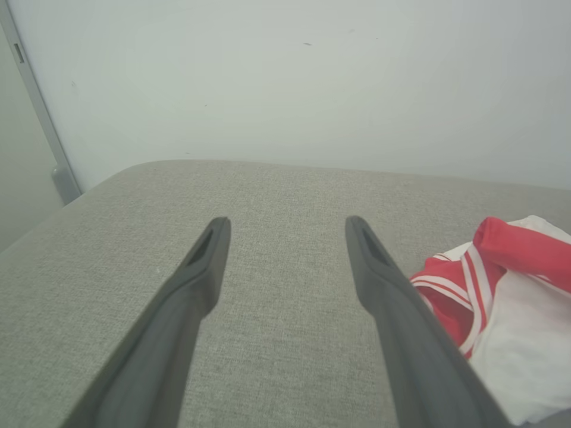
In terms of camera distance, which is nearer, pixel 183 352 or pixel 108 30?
pixel 183 352

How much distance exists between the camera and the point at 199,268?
0.261 ft

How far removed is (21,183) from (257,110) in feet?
1.813

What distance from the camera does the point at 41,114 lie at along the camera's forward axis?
2.166ft

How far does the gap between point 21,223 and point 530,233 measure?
89.7 cm

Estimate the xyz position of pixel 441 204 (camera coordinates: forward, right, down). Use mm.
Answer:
(340, 185, -11)

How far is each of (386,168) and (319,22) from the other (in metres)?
0.300

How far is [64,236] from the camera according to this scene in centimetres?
31.7

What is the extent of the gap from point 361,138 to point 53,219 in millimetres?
506

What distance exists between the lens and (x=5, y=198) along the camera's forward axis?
2.022 feet

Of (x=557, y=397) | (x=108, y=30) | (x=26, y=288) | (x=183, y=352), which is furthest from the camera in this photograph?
(x=108, y=30)

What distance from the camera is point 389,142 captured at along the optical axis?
565 mm

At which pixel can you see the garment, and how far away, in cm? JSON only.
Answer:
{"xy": [543, 321], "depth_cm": 15.8}

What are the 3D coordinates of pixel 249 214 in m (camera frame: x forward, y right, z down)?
(0.328, -0.041, 0.000)

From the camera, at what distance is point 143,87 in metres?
0.600

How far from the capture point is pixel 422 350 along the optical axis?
59mm

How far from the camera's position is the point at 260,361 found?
19.4 cm

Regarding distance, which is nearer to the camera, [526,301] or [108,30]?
[526,301]
